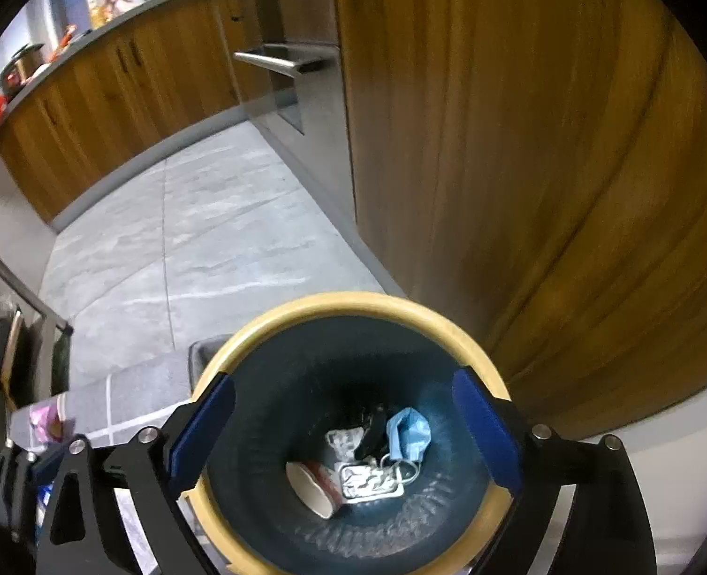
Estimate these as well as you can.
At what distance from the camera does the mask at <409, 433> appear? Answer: 342 mm
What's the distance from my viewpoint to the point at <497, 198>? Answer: 190 mm
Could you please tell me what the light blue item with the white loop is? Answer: It looks like a disposable face mask.
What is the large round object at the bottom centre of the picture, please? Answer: A waste bin with a yellowish rim.
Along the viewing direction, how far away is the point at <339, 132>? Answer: 374 mm
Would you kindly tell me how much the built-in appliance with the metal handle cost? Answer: I'm sorry, but the photo doesn't show what that appliance cost.
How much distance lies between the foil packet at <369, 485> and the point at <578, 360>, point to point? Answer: 336 mm
